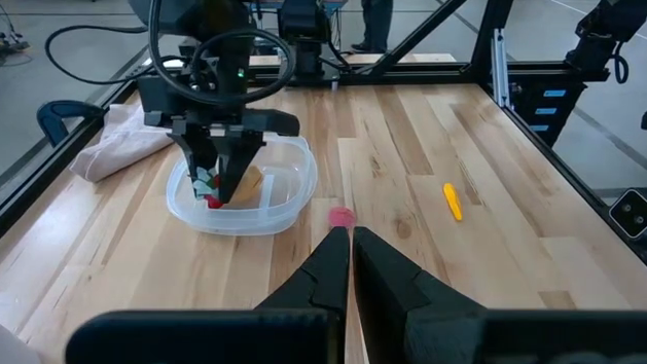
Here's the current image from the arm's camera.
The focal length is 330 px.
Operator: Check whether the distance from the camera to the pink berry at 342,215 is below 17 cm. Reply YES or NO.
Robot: NO
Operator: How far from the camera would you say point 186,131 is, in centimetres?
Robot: Roughly 34.1 cm.
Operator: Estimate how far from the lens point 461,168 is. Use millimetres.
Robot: It's 489 mm away.
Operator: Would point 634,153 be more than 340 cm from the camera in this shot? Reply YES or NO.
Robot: NO
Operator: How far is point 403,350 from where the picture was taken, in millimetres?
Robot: Estimated at 61 mm.
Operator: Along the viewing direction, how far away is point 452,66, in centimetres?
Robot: 74.1 cm, roughly.
